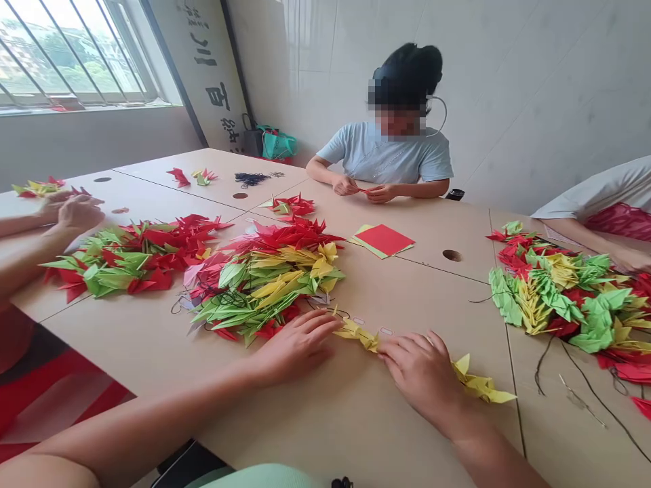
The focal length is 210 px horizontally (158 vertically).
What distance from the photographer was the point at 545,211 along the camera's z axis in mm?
805

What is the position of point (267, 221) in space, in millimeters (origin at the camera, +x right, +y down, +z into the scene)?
(-174, -88, 634)

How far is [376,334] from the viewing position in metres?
0.35

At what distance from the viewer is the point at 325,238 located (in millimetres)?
512

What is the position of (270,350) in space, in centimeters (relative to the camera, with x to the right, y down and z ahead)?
(-7.5, 19.1, 28.5)

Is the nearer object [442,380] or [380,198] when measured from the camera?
[442,380]

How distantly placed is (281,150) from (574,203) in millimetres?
1866

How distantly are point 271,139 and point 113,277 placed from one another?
187.0 centimetres

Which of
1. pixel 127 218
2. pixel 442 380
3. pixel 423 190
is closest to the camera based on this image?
pixel 442 380

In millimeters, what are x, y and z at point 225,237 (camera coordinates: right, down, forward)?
(-272, -24, 570)

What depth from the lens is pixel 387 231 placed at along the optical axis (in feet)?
2.10

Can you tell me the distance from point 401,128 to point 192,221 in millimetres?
796

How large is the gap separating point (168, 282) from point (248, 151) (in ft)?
6.37

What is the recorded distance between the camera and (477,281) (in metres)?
0.52

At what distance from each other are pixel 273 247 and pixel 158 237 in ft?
0.98

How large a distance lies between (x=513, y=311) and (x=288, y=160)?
2117 millimetres

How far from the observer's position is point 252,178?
86.5 cm

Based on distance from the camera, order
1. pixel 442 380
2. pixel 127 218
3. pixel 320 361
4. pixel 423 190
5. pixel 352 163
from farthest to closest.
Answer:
pixel 352 163 > pixel 423 190 > pixel 127 218 > pixel 320 361 > pixel 442 380

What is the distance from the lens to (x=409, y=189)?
0.77 meters

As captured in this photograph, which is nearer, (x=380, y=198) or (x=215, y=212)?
(x=215, y=212)

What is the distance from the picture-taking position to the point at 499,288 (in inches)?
18.91

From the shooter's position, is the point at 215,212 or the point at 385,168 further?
the point at 385,168

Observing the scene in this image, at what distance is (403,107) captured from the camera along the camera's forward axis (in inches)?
28.41
